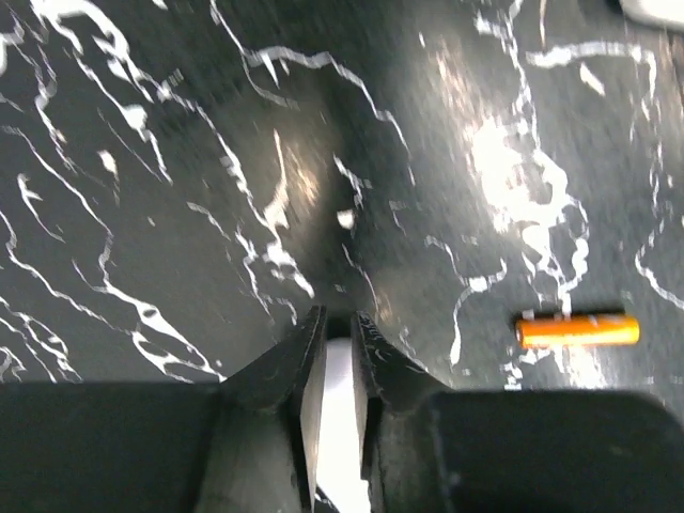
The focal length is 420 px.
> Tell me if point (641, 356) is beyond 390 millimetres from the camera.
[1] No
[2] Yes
[1] No
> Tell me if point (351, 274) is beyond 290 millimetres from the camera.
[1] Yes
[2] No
[2] No
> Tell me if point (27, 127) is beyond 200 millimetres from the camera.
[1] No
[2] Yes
[1] No
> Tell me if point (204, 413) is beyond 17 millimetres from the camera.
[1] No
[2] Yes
[2] Yes
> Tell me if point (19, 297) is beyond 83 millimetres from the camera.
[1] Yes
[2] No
[1] Yes
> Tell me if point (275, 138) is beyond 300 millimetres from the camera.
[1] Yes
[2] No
[2] No
